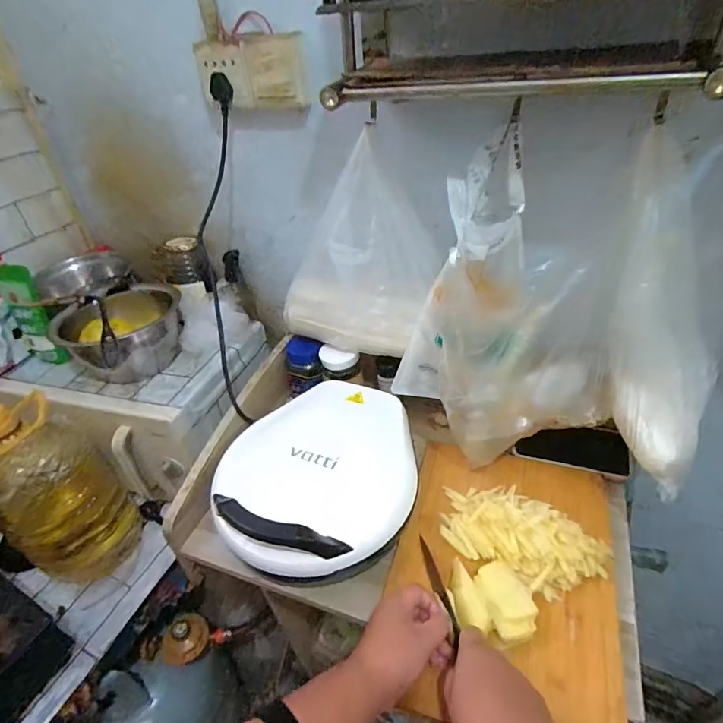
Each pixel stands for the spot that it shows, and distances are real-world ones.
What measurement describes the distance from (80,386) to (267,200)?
471 millimetres

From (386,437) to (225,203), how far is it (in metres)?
0.50

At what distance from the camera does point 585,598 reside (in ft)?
1.70

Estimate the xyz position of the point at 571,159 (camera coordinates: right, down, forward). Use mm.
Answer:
(239, -230, 513)

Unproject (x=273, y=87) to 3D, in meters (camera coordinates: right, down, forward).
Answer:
(-0.123, -0.383, 0.631)

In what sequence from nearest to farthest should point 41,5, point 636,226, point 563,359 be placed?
point 636,226
point 563,359
point 41,5

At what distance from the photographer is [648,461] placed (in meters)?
0.52

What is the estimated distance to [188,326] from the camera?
833mm

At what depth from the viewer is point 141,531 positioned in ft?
2.75

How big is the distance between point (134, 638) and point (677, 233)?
97.9 cm

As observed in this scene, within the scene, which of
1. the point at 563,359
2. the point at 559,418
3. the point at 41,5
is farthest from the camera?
the point at 41,5

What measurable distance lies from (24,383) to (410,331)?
0.74 m

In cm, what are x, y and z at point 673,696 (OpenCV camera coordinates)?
(77.6, 83.3, 112.2)

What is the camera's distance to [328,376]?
2.556 feet

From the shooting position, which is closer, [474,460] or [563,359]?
[563,359]

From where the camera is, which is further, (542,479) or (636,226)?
(542,479)

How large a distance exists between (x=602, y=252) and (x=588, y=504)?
1.100 feet

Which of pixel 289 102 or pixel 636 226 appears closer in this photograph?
pixel 636 226

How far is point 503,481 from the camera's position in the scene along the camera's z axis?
65.2 centimetres

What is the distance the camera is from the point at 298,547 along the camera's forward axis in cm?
51.6

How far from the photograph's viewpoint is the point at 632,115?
1.505ft

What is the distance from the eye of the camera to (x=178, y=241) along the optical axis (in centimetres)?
87.1

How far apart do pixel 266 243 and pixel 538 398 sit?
0.53 metres
